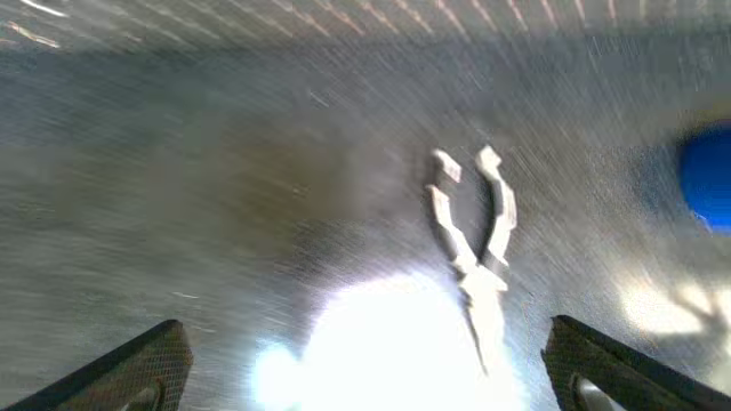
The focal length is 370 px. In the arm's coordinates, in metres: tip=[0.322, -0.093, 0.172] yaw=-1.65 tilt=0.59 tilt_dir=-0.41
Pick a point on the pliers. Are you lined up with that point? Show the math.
Pliers: pixel (484, 292)
Spot straight below the gripper: (323, 277)
Gap right in the image ~ 0.116 m
Gap up in the image ~ -0.011 m
Image right, in the arm's axes = (cos(yaw), sin(yaw)) = (cos(-1.65), sin(-1.65)) = (-0.079, -0.997)
Image up, in the arm's axes = (-sin(yaw), cos(yaw)) = (0.997, -0.079)
Move = gap right * image right + gap up * image up = 0.116 * (-0.079, -0.997) + (-0.011) * (0.997, -0.079) = (-0.020, -0.115) m
Goal = tip + move = (0.322, -0.093) + (-0.020, -0.115) = (0.302, -0.208) m
Length of the move = sqrt((-0.020)**2 + (-0.115)**2) = 0.117 m
Lined up (within 0.02 m)? 0.117 >= 0.02, so no
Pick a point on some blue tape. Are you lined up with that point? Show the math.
Blue tape: pixel (707, 177)
Spot straight below the gripper: (323, 277)
Gap right in the image ~ 0.285 m
Gap up in the image ~ 0.077 m
Image right, in the arm's axes = (cos(yaw), sin(yaw)) = (cos(-1.65), sin(-1.65)) = (-0.079, -0.997)
Image up, in the arm's axes = (-sin(yaw), cos(yaw)) = (0.997, -0.079)
Move = gap right * image right + gap up * image up = 0.285 * (-0.079, -0.997) + 0.077 * (0.997, -0.079) = (0.054, -0.290) m
Goal = tip + move = (0.322, -0.093) + (0.054, -0.290) = (0.376, -0.383) m
Length of the move = sqrt(0.054**2 + (-0.290)**2) = 0.295 m
Lined up (within 0.02 m)? 0.295 >= 0.02, so no
